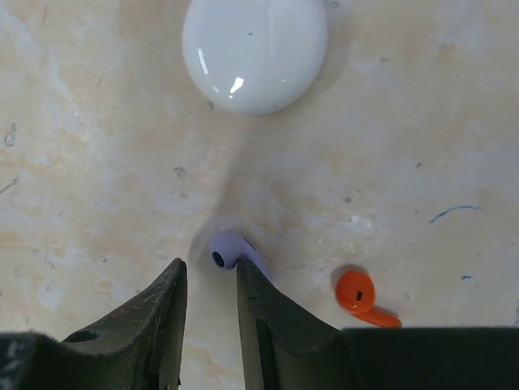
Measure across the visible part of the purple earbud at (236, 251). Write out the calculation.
Real size ≈ 2.2 cm
Edges: (208, 246), (260, 256)
Size in pixels = √((260 - 208)² + (256 - 246)²) = 53 px
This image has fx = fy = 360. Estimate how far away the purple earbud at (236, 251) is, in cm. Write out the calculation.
Distance = focal length · real size / size in pixels = 360 · 2.2 / 53 = 14.9 cm
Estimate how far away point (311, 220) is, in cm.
14.7
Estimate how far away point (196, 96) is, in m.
0.143
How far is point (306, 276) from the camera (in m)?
0.153
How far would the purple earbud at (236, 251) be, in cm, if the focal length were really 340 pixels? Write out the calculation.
Distance = focal length · real size / size in pixels = 340 · 2.2 / 53 = 14.1 cm
